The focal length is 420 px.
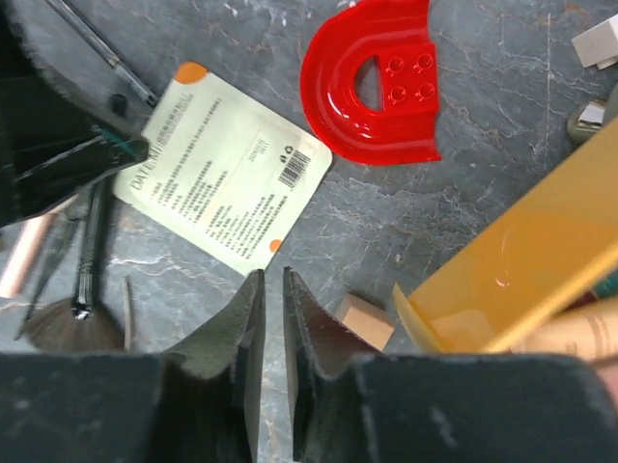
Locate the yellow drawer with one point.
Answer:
[538,242]

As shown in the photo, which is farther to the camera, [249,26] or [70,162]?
[249,26]

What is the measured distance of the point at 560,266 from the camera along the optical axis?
0.380 ft

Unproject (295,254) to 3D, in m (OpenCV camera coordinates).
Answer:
(-0.009, 0.015, 0.276)

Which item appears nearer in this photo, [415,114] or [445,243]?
[415,114]

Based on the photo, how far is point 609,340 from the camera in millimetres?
155

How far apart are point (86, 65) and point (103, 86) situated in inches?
0.68

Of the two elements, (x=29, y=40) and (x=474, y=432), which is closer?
(x=474, y=432)

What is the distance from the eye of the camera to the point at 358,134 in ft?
0.835

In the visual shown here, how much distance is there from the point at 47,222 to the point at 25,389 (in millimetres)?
278

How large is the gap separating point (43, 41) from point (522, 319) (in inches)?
12.01

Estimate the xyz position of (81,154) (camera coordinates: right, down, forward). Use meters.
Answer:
(-0.106, -0.036, 0.186)

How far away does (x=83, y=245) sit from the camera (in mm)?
269

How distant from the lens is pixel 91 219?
0.265 metres

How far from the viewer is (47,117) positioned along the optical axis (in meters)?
0.163

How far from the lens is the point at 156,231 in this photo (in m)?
0.273

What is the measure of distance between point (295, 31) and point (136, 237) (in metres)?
0.168

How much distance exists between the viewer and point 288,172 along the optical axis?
267 millimetres
